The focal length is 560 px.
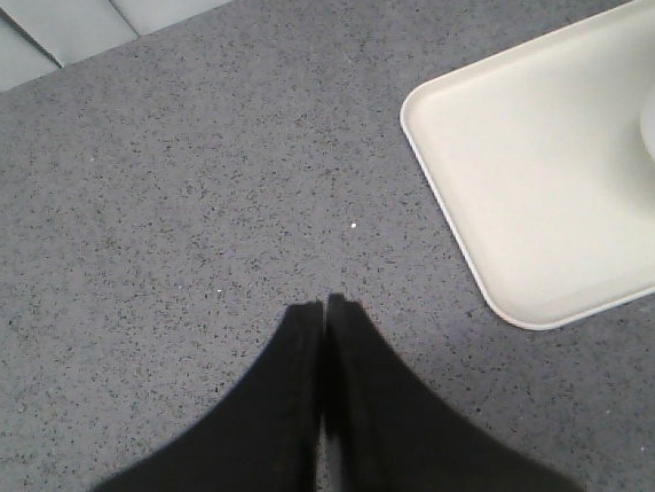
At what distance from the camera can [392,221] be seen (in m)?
0.425

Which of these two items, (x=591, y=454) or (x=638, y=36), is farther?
(x=638, y=36)

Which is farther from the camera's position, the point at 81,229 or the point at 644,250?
the point at 81,229

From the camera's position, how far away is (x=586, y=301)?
0.367 meters

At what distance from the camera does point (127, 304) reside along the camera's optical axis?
0.448m

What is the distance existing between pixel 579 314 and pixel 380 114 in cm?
22.2

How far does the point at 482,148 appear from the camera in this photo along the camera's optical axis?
16.96 inches

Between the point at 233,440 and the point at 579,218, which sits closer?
the point at 233,440

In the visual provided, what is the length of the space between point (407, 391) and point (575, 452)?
30.1 cm

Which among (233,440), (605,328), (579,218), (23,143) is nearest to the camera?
(233,440)

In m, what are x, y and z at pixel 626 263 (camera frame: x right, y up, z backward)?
(0.195, -0.011, -0.371)

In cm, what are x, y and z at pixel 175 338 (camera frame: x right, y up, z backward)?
(-11.3, -6.9, -42.6)

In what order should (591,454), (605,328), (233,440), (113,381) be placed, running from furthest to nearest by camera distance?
(113,381)
(605,328)
(591,454)
(233,440)

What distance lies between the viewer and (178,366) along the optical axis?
16.38 inches

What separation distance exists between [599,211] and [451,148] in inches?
4.50

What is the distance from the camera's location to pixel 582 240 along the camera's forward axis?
384 millimetres

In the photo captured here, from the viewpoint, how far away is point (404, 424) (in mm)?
74

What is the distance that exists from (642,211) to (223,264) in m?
0.303

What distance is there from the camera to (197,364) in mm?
413

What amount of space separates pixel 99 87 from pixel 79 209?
0.465 ft

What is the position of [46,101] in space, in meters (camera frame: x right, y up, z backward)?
(-0.288, 0.148, -0.571)

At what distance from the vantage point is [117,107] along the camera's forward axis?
54.5 centimetres

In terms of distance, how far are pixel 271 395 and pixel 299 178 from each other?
38.8 centimetres
